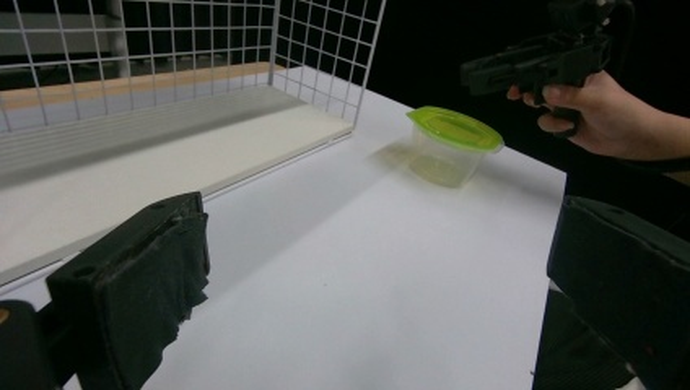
Question: What's the depth of pixel <134, 119> in this frame?
Answer: About 0.353 metres.

Question: What's the depth of pixel <638, 163> in this frame?
Answer: About 0.385 metres.

Question: What's the depth of pixel <227, 247> in this frame?
Answer: About 0.259 metres.

Question: What's the depth of pixel <139, 181> in this frame?
Answer: About 0.277 metres.

Question: What's the depth of pixel <319, 82> in this frame?
Answer: About 0.624 metres.

Question: What's the depth of pixel <33, 153> in this frame?
Answer: About 0.276 metres.

Question: pixel <39, 158> further than 0.1 metres from cam
Write 1 for yes and 0 for no.
Answer: 1

Question: How far is pixel <139, 181> located from pixel <39, 158>?
Answer: Roughly 0.078 metres.

